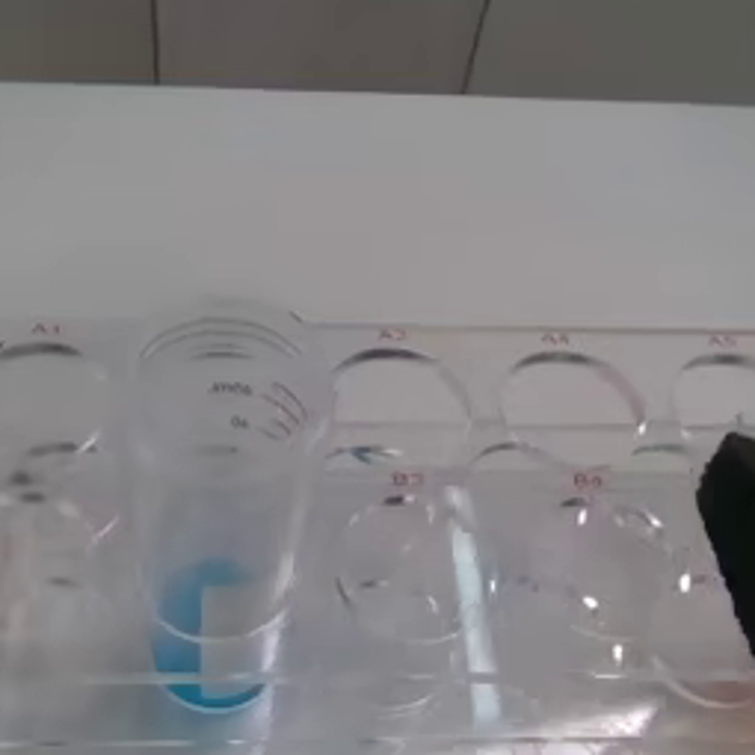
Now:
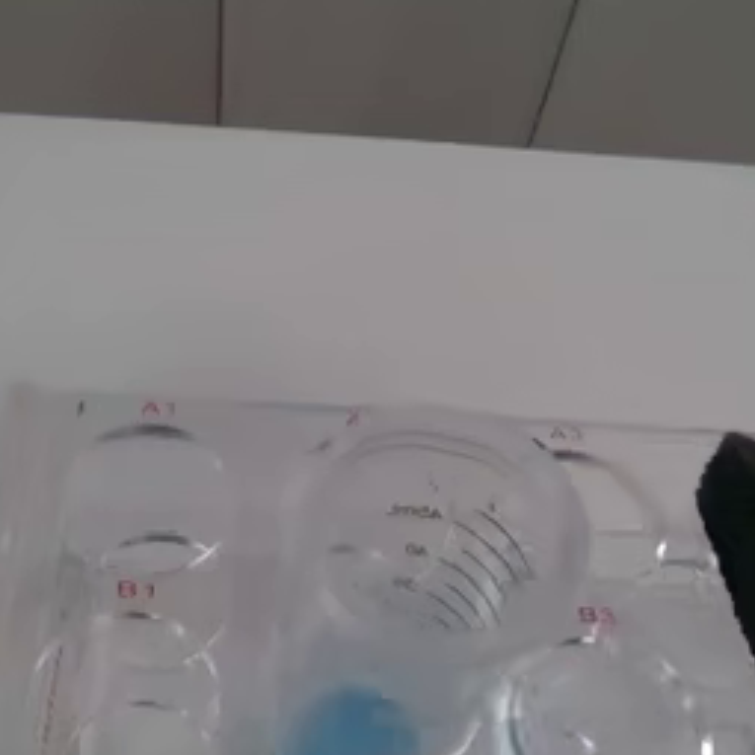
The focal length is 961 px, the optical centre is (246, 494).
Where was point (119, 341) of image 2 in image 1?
[33, 286]
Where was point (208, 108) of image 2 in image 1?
[145, 67]
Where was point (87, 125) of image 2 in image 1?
out of view
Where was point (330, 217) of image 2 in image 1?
[223, 165]
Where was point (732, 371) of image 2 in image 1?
[583, 288]
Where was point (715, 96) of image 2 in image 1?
[633, 37]
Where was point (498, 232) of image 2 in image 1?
[376, 172]
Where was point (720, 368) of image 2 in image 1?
[573, 285]
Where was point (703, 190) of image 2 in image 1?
[562, 127]
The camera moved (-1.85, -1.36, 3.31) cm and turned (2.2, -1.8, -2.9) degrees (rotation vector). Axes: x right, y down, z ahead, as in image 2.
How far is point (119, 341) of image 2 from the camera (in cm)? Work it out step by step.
Same point in image 1: (33, 286)
Lens distortion: small
Corrected for the turn = (33, 286) rotated by (-2.2, 1.8, 2.9) degrees = (76, 316)
Shift in x = 76 - 119 = -43 px
Pixels from centre = 76 - 246 = -170 px
Depth = (focal length * move right - pixels from centre * move ahead) / shift = (961 * (-1.85) - (-170) * 3.31) / (-43) = (-1777.85 - (-562.7)) / (-43) = -1215.15 / (-43) = 28.3 cm
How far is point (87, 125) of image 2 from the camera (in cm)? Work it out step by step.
Same point in image 1: out of view, so can't triangulate
Depth by eye ≈ 32.4 cm
